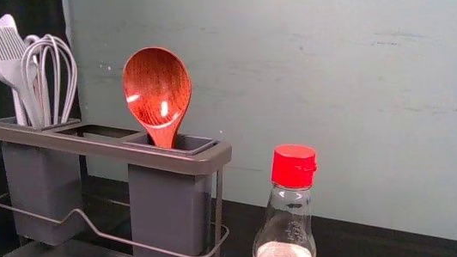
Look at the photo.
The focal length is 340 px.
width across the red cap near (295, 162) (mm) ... 30
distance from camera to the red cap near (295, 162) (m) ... 0.22
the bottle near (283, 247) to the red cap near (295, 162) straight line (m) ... 0.07
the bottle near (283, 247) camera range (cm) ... 24
